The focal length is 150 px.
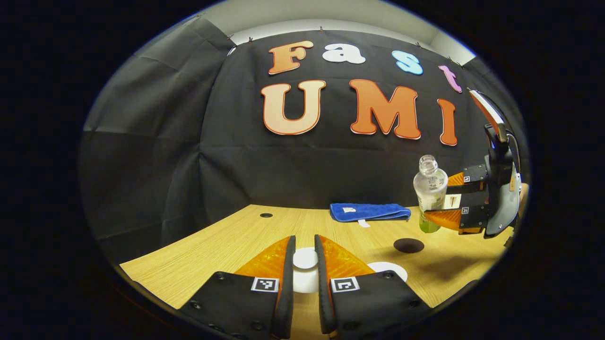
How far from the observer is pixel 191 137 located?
0.563 m

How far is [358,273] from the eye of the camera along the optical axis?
75mm

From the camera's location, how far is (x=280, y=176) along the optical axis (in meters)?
0.733

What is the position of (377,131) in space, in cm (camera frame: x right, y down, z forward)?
(35.0, -22.7, 62.4)

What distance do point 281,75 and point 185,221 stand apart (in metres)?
0.978

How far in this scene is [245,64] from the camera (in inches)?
24.84

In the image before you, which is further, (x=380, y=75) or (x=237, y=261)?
(x=380, y=75)

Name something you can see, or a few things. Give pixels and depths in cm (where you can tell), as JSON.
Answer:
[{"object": "dark round coaster", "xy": [409, 245], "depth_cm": 31.8}, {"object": "white teacup lid", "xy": [305, 259], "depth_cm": 10.2}, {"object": "folded blue towel", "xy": [368, 211], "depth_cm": 62.1}, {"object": "bottle", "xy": [430, 188]}, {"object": "wooden table", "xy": [245, 241], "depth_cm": 38.5}]

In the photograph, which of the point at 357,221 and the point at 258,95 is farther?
the point at 258,95

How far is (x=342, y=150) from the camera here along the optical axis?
0.675 meters

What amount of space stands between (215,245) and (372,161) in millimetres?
724

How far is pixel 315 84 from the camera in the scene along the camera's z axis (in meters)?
0.626

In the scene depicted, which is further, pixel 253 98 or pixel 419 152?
pixel 253 98

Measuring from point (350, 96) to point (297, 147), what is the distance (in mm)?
391

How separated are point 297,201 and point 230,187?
36.5 cm

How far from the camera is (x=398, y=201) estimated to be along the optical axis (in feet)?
2.211

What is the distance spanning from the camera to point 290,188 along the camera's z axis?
743 millimetres

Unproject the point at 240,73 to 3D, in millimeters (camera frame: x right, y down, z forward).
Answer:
(-362, -659, 637)
